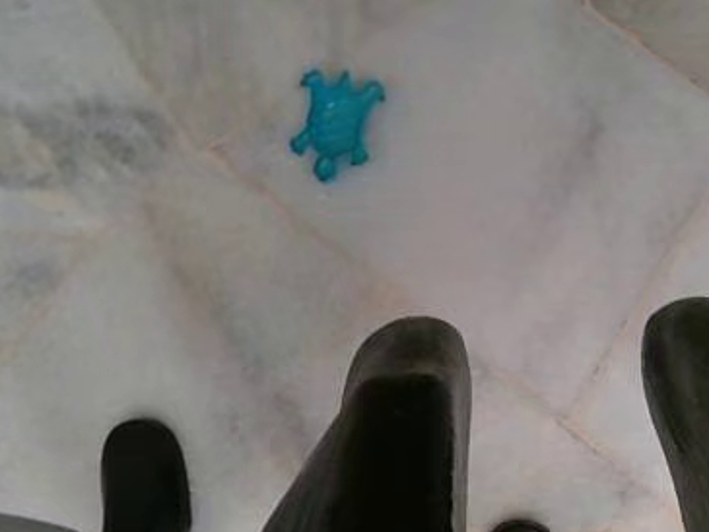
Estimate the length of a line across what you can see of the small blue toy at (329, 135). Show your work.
True size ≈ 9.2 cm
Edges: (317, 179), (347, 72)
Size in pixels = √((347 - 317)² + (179 - 72)²) = 111 px
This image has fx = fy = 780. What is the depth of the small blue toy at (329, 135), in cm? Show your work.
Distance from the camera = focal length × true size / size in pixels = 780 × 9.2 / 111 = 64.6 cm
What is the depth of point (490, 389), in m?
0.641
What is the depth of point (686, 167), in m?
0.640
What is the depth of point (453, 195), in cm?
65.0
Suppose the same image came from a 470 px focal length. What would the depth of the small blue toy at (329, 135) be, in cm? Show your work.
Distance from the camera = focal length × true size / size in pixels = 470 × 9.2 / 111 = 39.0 cm
